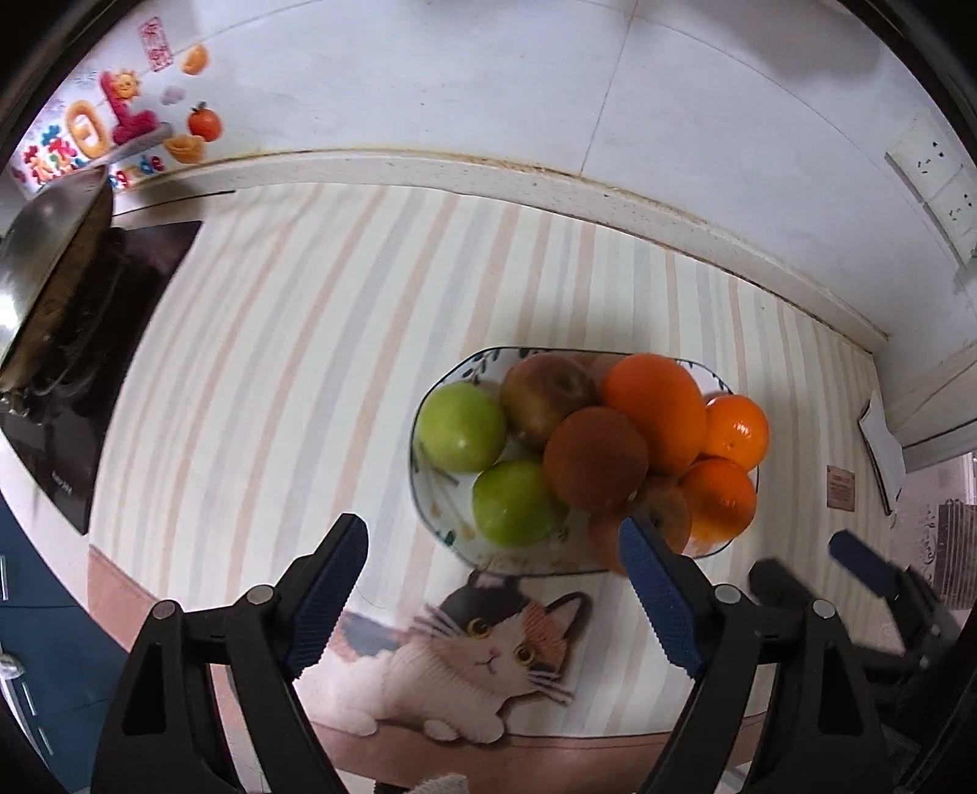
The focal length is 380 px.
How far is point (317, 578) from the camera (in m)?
0.079
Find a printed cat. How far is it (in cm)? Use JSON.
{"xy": [476, 651], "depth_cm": 22.8}
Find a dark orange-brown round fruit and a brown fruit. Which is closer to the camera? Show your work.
Dark orange-brown round fruit: pixel (653, 389), depth ≈ 21.4 cm
Brown fruit: pixel (595, 458), depth ≈ 17.9 cm
Comparison: 17.9 < 21.4
Closer: brown fruit
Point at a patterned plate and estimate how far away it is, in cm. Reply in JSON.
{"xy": [443, 497], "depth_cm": 24.4}
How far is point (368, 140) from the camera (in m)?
0.301
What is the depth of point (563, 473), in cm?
18.6
